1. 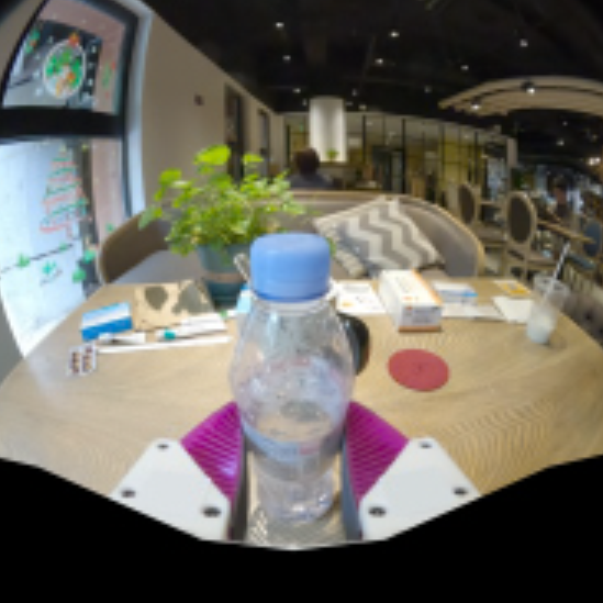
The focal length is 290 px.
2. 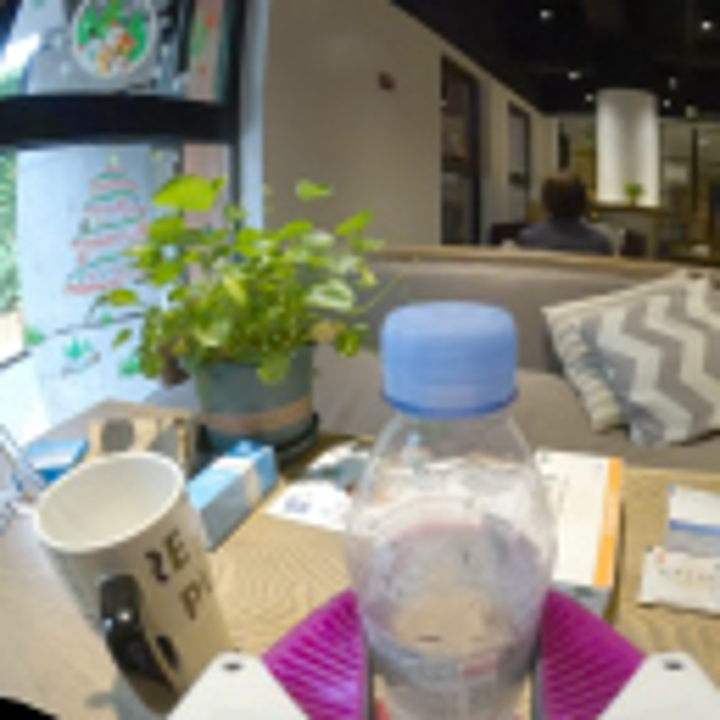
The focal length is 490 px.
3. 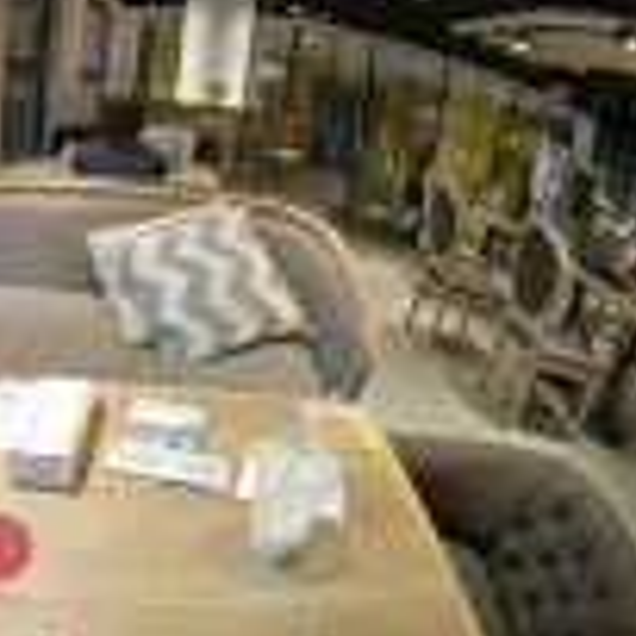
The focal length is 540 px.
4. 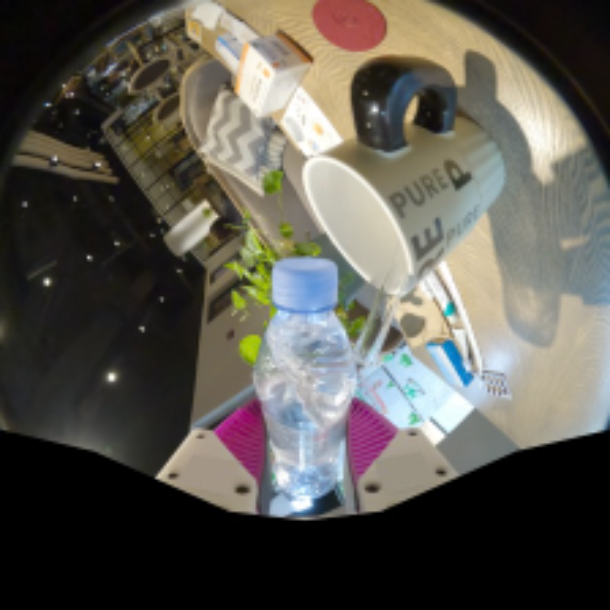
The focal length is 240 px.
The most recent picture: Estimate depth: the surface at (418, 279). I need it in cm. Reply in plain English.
From the lens, the surface at (418, 279) is about 10.6 centimetres away.
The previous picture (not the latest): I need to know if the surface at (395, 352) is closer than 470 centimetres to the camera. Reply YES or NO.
YES.
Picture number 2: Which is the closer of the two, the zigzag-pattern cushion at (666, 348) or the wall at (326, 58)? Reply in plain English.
Of the two, the zigzag-pattern cushion at (666, 348) and the wall at (326, 58), the one nearest the camera is the zigzag-pattern cushion.
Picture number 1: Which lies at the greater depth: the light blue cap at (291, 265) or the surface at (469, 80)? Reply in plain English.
Between the light blue cap at (291, 265) and the surface at (469, 80), the object deeper in the scene is the surface at (469, 80).
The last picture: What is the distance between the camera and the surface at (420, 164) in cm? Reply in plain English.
The z-distance from the camera to the surface at (420, 164) is 8.0 centimetres.
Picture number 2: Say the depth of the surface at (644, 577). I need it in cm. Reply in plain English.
The surface at (644, 577) is at a depth of 27.6 centimetres.
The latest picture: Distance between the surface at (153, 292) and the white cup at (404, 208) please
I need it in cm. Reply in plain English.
Measured point to point, the surface at (153, 292) and the white cup at (404, 208) are 459.2 centimetres apart.
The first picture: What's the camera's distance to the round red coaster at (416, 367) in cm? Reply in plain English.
The distance between the lens and the round red coaster at (416, 367) is 36.7 centimetres.
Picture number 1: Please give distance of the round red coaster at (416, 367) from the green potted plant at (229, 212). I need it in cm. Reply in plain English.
Measured point to point, the round red coaster at (416, 367) and the green potted plant at (229, 212) are 38.6 centimetres apart.
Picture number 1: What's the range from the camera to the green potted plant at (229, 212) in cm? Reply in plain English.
The camera sees the green potted plant at (229, 212) at a depth of 46.7 centimetres.
